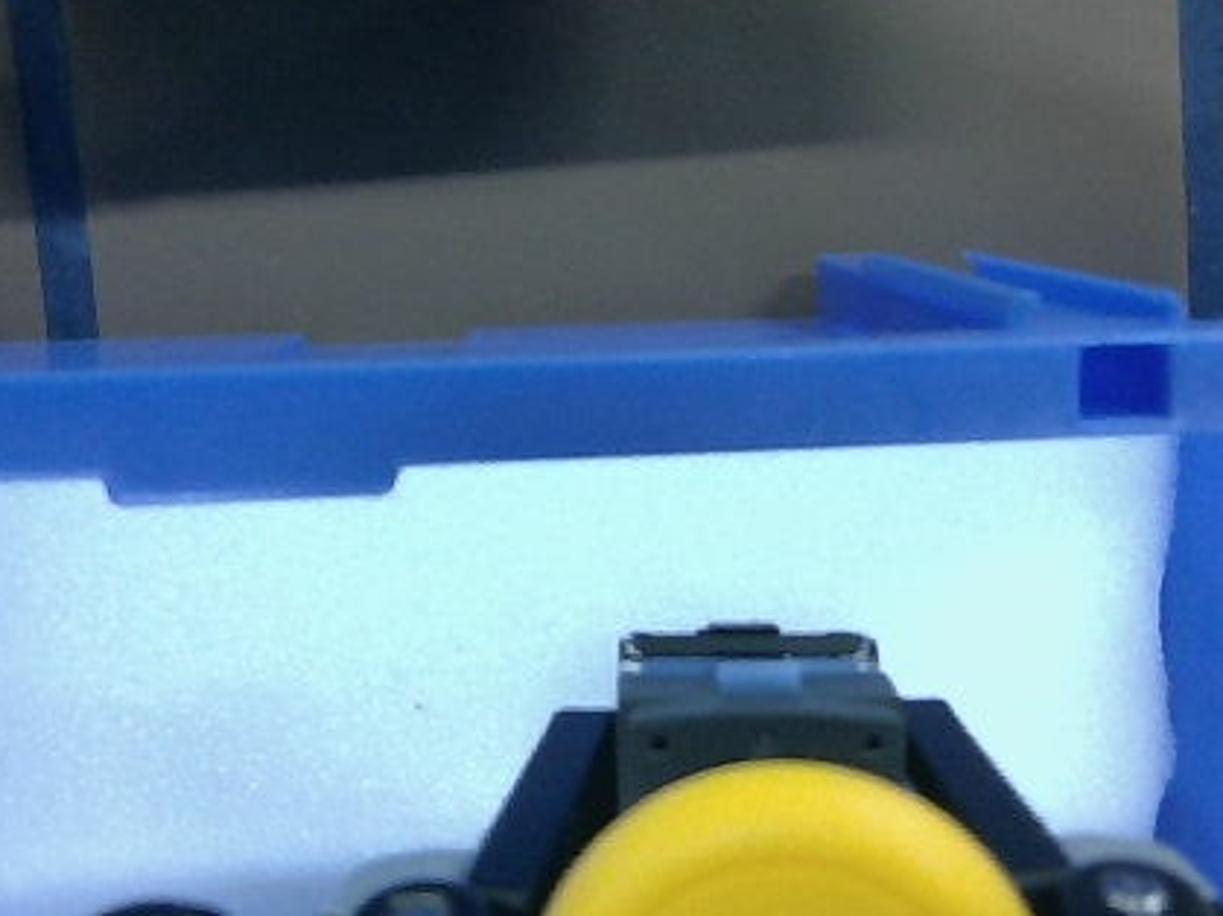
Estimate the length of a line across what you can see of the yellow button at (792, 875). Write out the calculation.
Real size ≈ 3.6 cm
Opposite edges: (567, 875), (1005, 875)
Apparent size = 1005 − 567 = 438 px
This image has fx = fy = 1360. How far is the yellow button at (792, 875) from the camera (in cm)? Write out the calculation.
Distance = focal length × real size ÷ apparent size = 1360 × 3.6 ÷ 438 = 11.2 cm
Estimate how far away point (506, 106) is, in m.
0.28
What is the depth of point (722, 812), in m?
0.11
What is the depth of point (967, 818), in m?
0.13
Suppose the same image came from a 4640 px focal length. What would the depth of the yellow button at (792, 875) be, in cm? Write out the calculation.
Distance = focal length × real size ÷ apparent size = 4640 × 3.6 ÷ 438 = 38.1 cm
